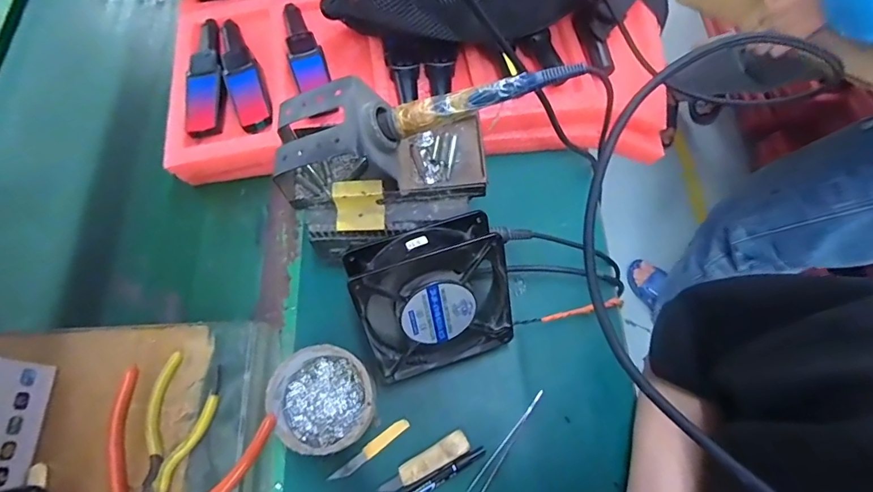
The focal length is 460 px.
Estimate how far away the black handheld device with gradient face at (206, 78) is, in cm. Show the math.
Opposite edges: (206, 20), (206, 135)
True size parallel to the image plane ~ 12.4 cm
Apparent size = 135 - 20 = 115 px
Depth = focal length * true size / apparent size = 460 * 12.4 / 115 = 49.6 cm
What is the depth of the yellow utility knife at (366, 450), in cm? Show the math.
Opposite edges: (335, 479), (407, 420)
True size parallel to the image plane ~ 8.0 cm
Apparent size = sqrt((407 - 335)**2 + (479 - 420)**2) = 93 px
Depth = focal length * true size / apparent size = 460 * 8.0 / 93 = 39.6 cm
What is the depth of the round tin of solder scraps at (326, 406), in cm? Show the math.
Opposite edges: (322, 344), (322, 455)
True size parallel to the image plane ~ 9.3 cm
Apparent size = 455 - 344 = 111 px
Depth = focal length * true size / apparent size = 460 * 9.3 / 111 = 38.5 cm
